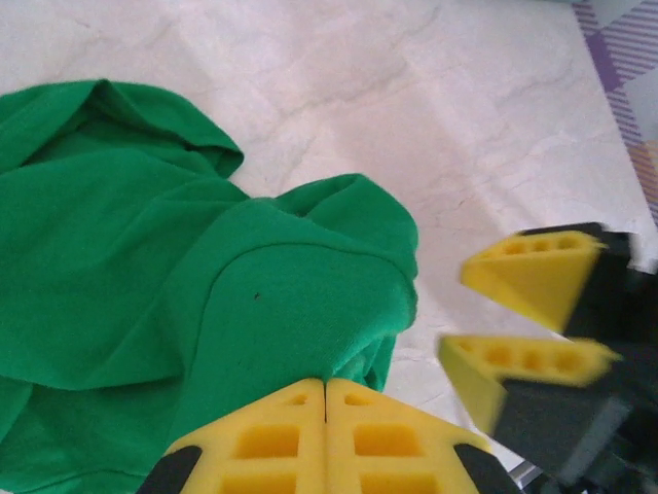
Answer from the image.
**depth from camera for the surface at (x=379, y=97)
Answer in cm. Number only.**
38.0

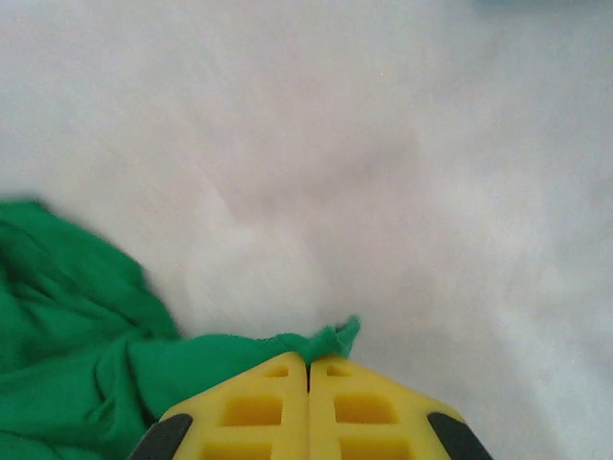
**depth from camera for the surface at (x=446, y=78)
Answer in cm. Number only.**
27.7

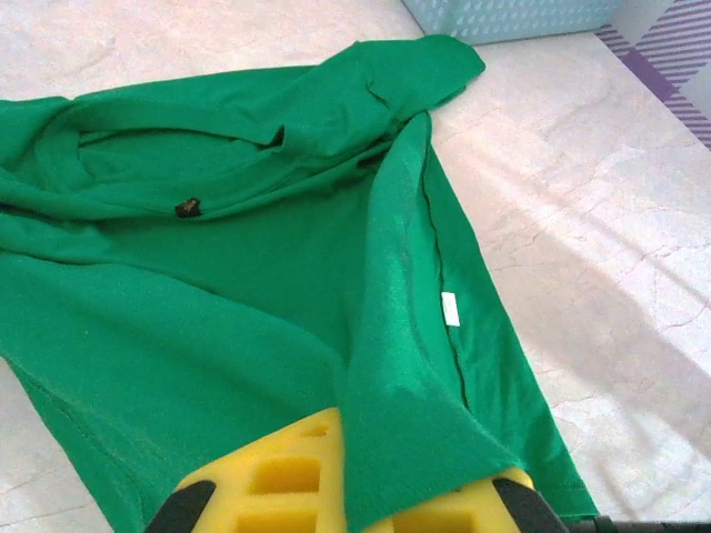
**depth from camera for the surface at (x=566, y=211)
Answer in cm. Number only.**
41.7

